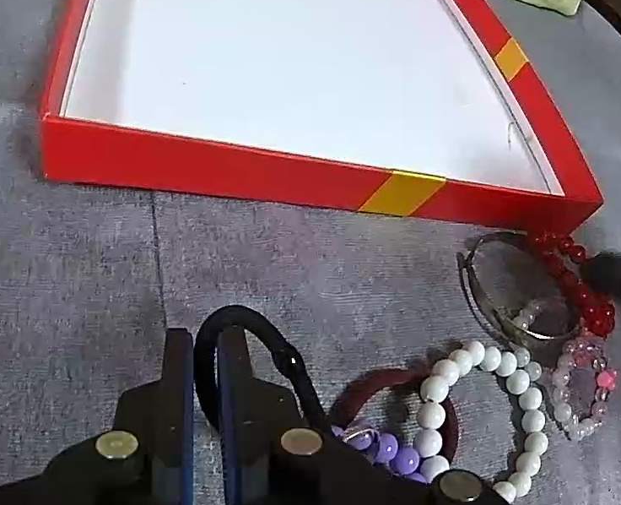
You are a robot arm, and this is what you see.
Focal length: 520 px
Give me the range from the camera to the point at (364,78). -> 10.4 in
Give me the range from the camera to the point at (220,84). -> 8.7 in
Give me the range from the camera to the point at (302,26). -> 10.9 in
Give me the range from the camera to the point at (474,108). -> 11.5 in
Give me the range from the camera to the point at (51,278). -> 6.0 in
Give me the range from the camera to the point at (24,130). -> 7.1 in
